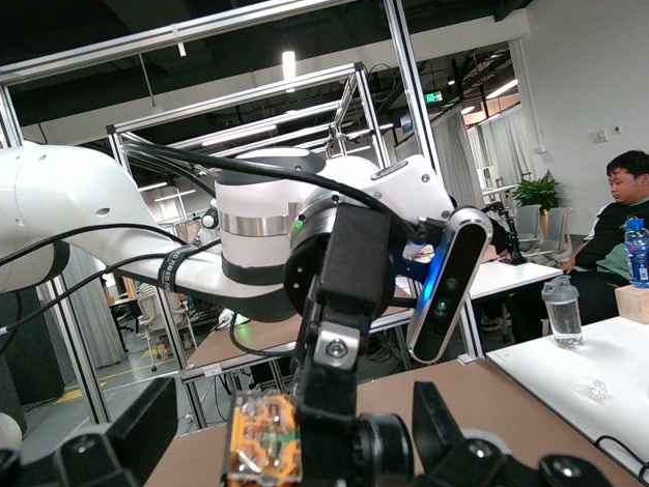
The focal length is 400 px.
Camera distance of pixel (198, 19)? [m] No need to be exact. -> 1.17
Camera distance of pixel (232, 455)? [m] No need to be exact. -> 0.15
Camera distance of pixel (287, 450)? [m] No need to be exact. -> 0.16
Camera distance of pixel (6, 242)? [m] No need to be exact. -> 0.42
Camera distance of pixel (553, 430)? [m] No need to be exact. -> 0.84
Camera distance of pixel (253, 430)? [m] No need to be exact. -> 0.16
